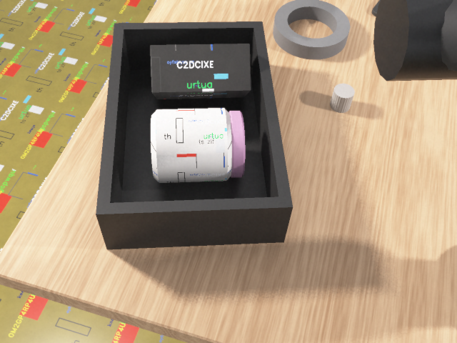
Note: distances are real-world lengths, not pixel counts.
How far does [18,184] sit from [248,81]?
133.1cm

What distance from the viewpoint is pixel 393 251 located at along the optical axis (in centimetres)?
59.8

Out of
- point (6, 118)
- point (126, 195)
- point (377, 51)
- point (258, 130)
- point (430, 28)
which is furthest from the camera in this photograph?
point (6, 118)

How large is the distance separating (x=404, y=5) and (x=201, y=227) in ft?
0.965

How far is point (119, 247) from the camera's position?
0.584 metres

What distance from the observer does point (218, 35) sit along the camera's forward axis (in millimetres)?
713

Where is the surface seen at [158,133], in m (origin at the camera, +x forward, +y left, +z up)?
(0.576, 0.076, 0.042)

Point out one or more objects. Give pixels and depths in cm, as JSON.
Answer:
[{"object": "jar", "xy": [197, 145], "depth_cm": 57.7}]

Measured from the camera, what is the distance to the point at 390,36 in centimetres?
50.7

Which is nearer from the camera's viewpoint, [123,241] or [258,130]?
[123,241]

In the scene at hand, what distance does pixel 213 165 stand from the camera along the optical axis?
1.922ft

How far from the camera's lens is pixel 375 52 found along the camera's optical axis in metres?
0.549

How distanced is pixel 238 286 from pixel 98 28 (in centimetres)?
191.8

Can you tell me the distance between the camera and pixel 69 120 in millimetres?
1930

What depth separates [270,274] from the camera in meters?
0.576

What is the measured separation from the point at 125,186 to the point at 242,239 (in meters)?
0.159

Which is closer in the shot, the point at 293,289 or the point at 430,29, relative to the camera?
the point at 430,29

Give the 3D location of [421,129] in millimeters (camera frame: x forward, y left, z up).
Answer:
(710, -262, 57)
